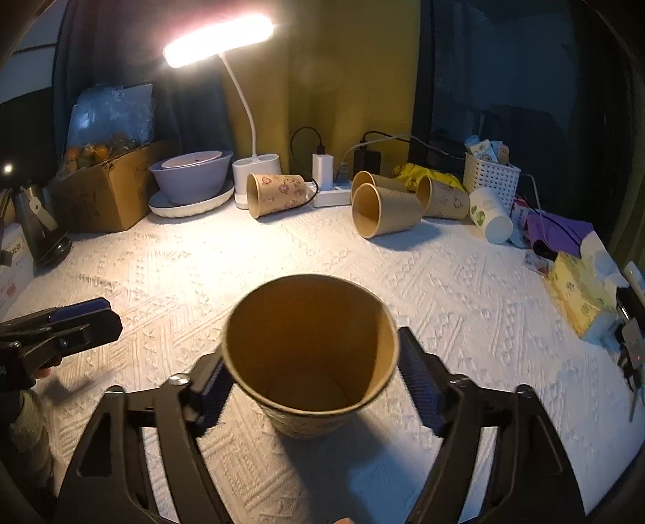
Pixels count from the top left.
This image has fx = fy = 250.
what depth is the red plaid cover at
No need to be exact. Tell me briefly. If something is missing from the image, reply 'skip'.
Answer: skip
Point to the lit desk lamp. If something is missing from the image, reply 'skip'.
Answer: (240, 173)
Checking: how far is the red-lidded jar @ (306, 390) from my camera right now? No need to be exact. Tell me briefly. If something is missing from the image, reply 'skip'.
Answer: skip
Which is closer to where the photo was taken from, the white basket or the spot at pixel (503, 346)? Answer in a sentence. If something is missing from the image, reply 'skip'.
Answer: Between the white basket and the spot at pixel (503, 346), the one more in the foreground is the spot at pixel (503, 346).
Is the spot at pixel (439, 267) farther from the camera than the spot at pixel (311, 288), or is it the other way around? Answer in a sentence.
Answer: In terms of distance to the camera, between the spot at pixel (439, 267) and the spot at pixel (311, 288) the larger belongs to the spot at pixel (439, 267).
